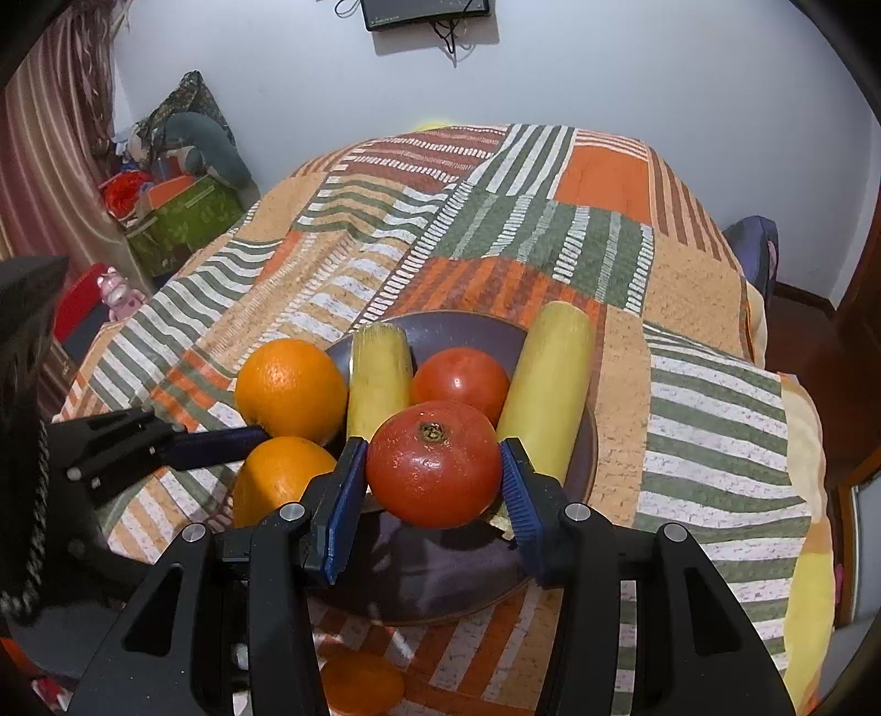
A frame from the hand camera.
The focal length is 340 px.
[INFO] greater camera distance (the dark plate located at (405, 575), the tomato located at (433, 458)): dark plate
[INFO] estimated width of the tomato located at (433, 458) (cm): 4
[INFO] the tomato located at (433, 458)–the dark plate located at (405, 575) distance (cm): 8
